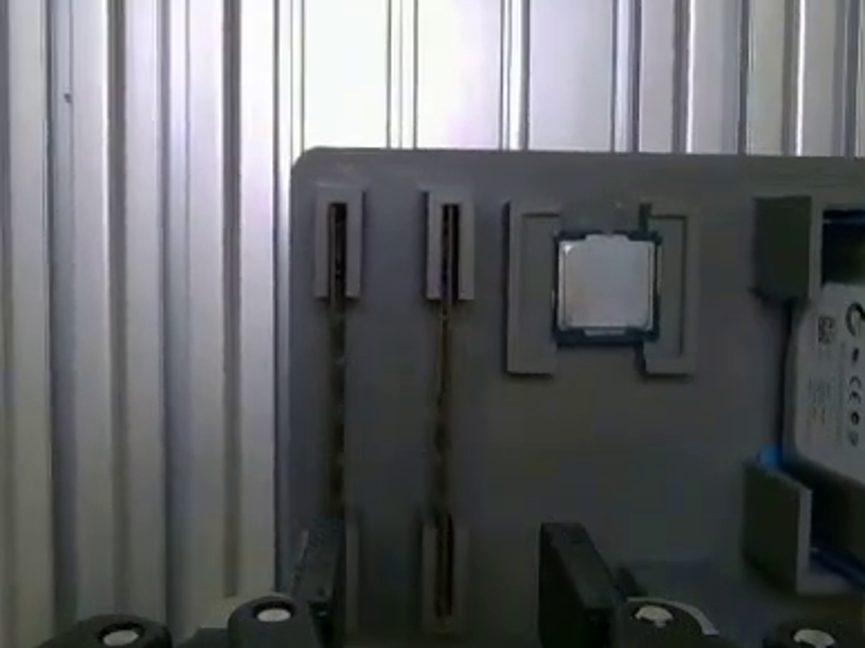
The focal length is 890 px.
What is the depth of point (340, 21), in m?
0.304
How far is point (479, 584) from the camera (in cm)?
30.7
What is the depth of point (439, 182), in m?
0.298
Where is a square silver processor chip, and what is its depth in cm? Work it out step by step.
Location: (606, 298)
Endpoints: (605, 235), (605, 338)
Apparent size = 338 - 235 = 103 px
Actual size ≈ 3.4 cm
Depth = focal length · actual size / apparent size = 890 · 3.4 / 103 = 29.4 cm
